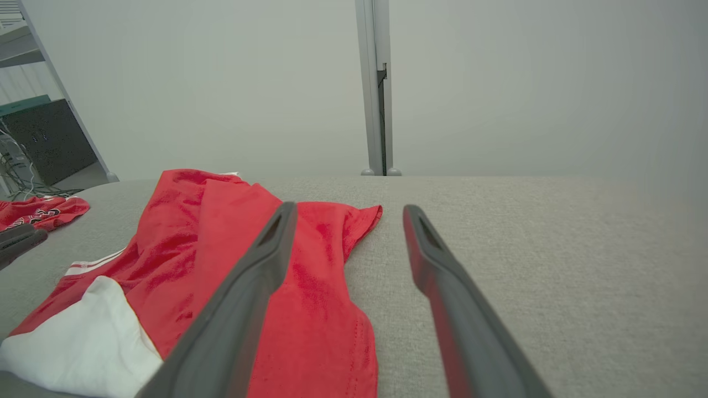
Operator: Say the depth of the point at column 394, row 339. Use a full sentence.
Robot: The estimated depth of the point at column 394, row 339 from the camera is 18.7 cm.
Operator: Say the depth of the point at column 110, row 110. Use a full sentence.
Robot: The estimated depth of the point at column 110, row 110 from the camera is 81.1 cm.
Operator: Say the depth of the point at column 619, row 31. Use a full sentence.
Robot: The estimated depth of the point at column 619, row 31 from the camera is 46.1 cm.
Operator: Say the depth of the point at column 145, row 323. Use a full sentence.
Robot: The estimated depth of the point at column 145, row 323 from the camera is 20.3 cm.
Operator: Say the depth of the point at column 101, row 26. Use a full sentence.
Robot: The estimated depth of the point at column 101, row 26 from the camera is 67.7 cm.
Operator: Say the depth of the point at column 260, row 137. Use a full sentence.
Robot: The estimated depth of the point at column 260, row 137 from the camera is 74.1 cm.
